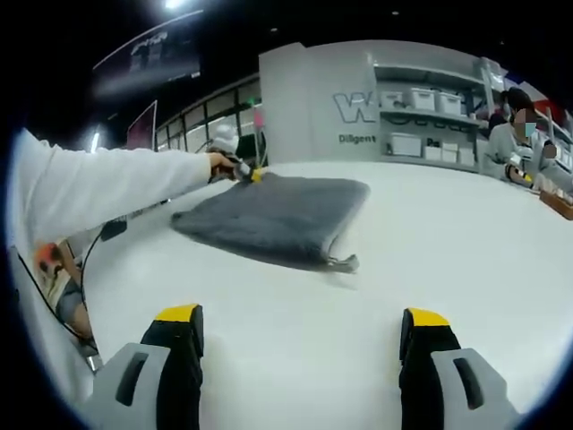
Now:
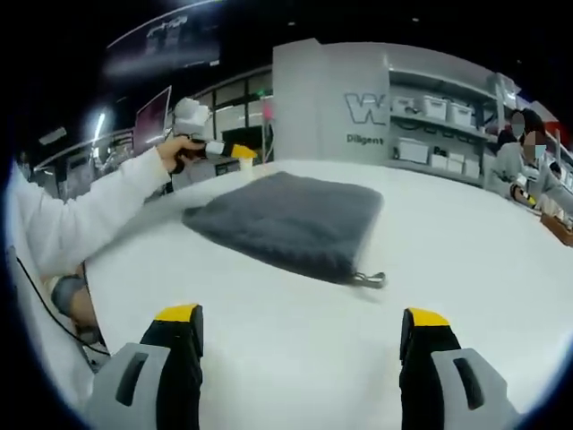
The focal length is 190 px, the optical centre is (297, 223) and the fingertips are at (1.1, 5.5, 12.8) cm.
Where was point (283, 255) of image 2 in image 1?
[256, 247]
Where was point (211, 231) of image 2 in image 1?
[194, 231]
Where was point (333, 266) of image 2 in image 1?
[303, 252]
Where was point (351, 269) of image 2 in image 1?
[320, 253]
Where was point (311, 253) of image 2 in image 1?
[282, 242]
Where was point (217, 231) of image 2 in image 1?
[198, 231]
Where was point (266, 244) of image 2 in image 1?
[240, 237]
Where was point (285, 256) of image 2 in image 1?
[258, 247]
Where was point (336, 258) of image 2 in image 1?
[305, 244]
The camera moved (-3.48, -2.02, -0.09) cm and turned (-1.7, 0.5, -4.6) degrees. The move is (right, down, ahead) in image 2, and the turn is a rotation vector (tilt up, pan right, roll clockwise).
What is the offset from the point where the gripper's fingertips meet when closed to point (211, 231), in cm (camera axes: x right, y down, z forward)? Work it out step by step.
Same point in image 1: (194, 231)
Lens distortion: too large to triangulate
Estimated depth ≈ 27.3 cm
Right of the camera ≈ -13.3 cm
Down from the camera ≈ 1.3 cm
From the fingertips = (right, down, depth) - fingertips = (-13.3, 1.3, 27.3) - (1.1, 5.5, 12.8) = (-14.4, -4.2, 14.5) cm
If I closed now, would that point be between the fingertips? no
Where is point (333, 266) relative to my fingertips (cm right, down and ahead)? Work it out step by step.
Same point in image 1: (303, 252)
Lens distortion: small
With the camera's turn undone = (303, 252) rotated by (1.7, -0.5, 4.6) degrees = (299, 247)
Shift in x = 299 - 333 = -34 px
Pixels from centre = 299 - 297 = 2 px
Depth = (focal length · move right - pixels from centre · move ahead) / shift = (190 · (-3.48) - 2 · (-0.09)) / (-34) = (-661.2 - (-0.18)) / (-34) = -661.02 / (-34) = 19.4 cm
Right of the camera ≈ 3.8 cm
Down from the camera ≈ 4.6 cm
From the fingertips = (right, down, depth) - fingertips = (3.8, 4.6, 19.4) - (1.1, 5.5, 12.8) = (2.7, -0.9, 6.6) cm
If I closed now, would that point be between the fingertips? no
